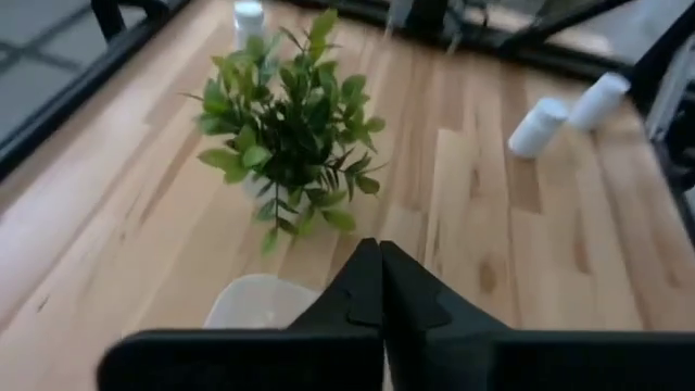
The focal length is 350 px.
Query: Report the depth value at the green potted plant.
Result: 0.272 m
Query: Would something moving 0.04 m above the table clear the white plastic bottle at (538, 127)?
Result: no
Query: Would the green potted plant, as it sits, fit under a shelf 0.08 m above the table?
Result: no
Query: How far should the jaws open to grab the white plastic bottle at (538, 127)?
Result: 0.037 m
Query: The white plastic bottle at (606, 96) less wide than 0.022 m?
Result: no
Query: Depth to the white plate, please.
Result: 0.258 m
